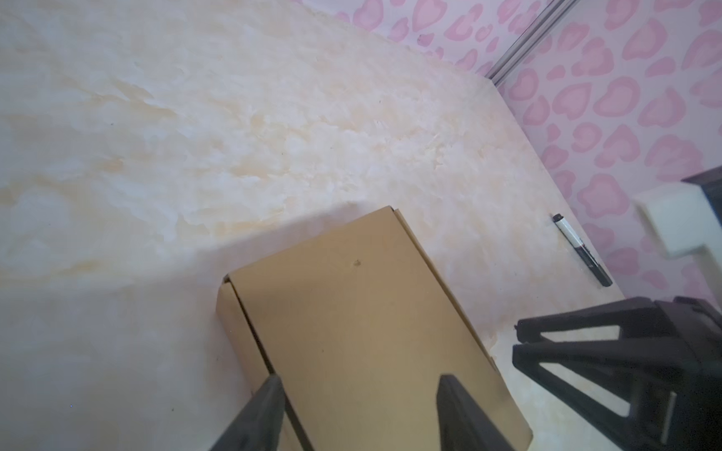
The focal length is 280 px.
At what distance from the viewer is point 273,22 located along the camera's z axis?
374 millimetres

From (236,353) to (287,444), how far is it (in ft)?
0.20

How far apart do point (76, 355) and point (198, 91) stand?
217 millimetres

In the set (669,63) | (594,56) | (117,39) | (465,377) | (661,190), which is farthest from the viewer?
(594,56)

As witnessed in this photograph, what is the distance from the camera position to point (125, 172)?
0.20 metres

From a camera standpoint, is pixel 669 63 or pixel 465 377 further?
pixel 669 63

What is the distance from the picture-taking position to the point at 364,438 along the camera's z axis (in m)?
0.15

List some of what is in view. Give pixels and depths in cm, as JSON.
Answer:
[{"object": "black marker pen", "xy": [581, 249], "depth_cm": 50.9}]

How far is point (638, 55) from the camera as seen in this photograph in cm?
54.8

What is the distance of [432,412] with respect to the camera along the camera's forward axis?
6.96 inches

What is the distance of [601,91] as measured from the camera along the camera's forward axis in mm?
594

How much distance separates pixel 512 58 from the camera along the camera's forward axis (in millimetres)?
702

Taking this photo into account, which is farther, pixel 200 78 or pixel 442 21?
pixel 442 21

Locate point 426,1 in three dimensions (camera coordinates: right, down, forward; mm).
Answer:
(122, -392, 530)

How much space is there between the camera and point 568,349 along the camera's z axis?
0.17 metres

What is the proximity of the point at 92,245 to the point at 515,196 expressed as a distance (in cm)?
55.0

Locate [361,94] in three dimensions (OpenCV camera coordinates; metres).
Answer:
(0.000, -0.174, 0.399)

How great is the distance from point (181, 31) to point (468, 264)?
39.5cm
